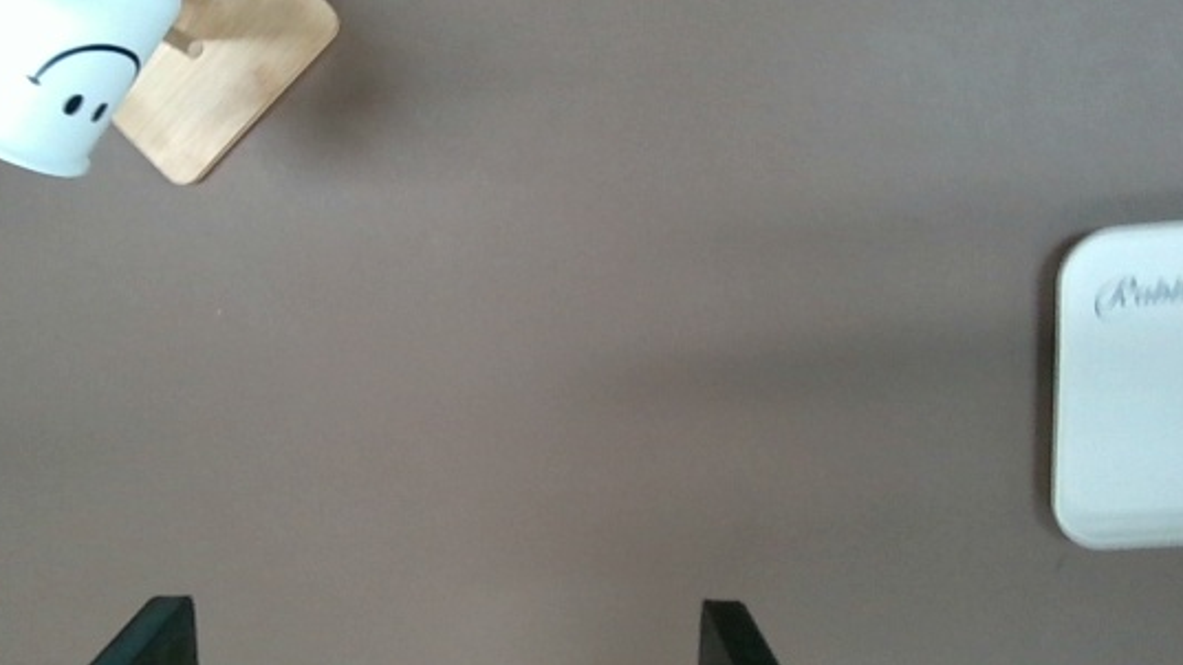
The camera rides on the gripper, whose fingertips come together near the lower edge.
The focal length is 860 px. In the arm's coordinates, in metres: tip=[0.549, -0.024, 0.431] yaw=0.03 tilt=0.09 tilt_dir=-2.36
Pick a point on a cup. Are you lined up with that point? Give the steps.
Cup: pixel (18, 62)
Spot straight below the gripper: (528, 320)
Error right in the picture ≈ -0.169 m
Error up in the picture ≈ 0.136 m
Picture right, in the arm's axes = (cos(yaw), sin(yaw)) = (cos(0.03), sin(0.03)) = (1.000, 0.030)
Picture up, in the arm's axes = (-sin(yaw), cos(yaw)) = (-0.030, 1.000)
Move = error right × picture right + error up × picture up = -0.169 × (1.000, 0.030) + 0.136 × (-0.030, 1.000) = (-0.173, 0.131) m
Goal = tip + move = (0.549, -0.024) + (-0.173, 0.131) = (0.376, 0.107) m
Length of the move = √((-0.173)² + 0.131²) = 0.217 m
Lined up (within 0.02 m)? 0.217 ≥ 0.02, so no
